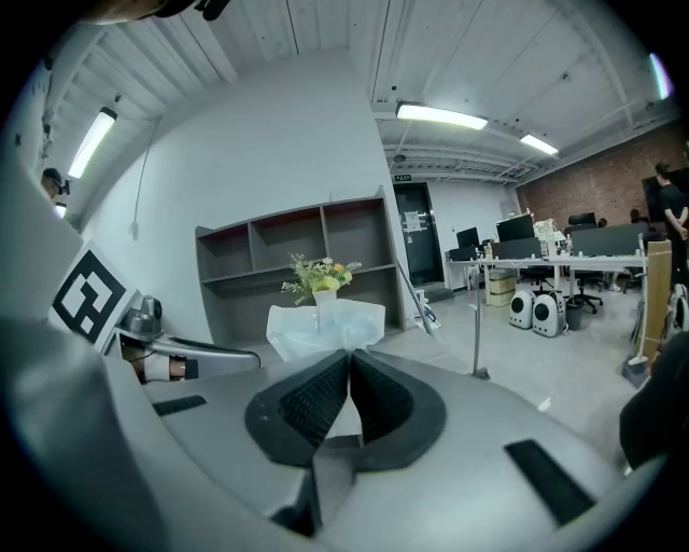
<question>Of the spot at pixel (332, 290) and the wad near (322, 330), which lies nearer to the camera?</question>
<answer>wad near (322, 330)</answer>
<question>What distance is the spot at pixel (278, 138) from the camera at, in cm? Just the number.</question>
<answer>71.7</answer>
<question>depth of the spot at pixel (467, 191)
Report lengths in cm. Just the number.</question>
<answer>345.3</answer>
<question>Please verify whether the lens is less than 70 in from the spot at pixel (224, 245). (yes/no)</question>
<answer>yes</answer>
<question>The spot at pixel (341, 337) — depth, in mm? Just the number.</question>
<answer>105</answer>
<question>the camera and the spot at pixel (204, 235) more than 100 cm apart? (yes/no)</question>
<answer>no</answer>
